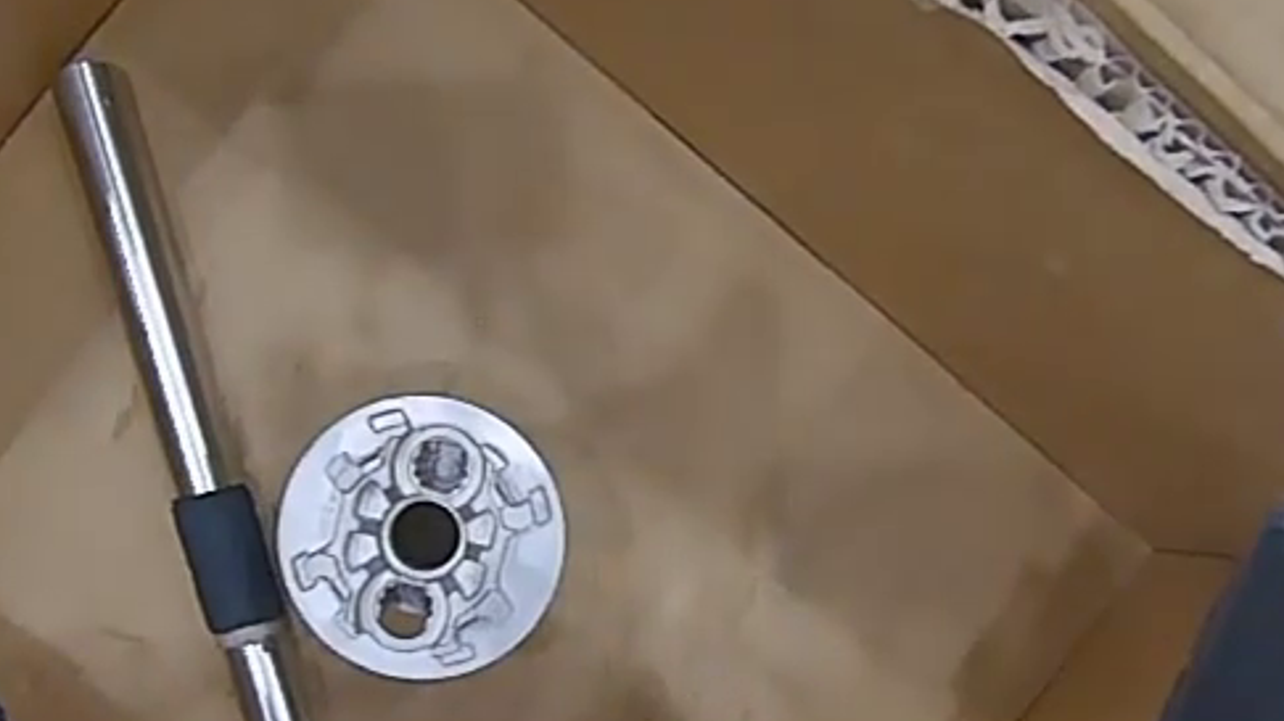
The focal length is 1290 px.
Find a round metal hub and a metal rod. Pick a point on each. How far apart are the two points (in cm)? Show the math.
Round metal hub: pixel (424, 537), depth ≈ 27.0 cm
Metal rod: pixel (93, 101), depth ≈ 29.8 cm
Offset in the image plane ≈ 13.3 cm
Depth offset = 29.8 - 27.0 = 2.8 cm
Distance = √(offset in the image plane² + depth offset²) = √(13.3² + 2.8²) = 13.6 cm
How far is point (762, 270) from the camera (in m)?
0.327
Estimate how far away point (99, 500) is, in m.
0.313
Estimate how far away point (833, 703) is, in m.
0.334
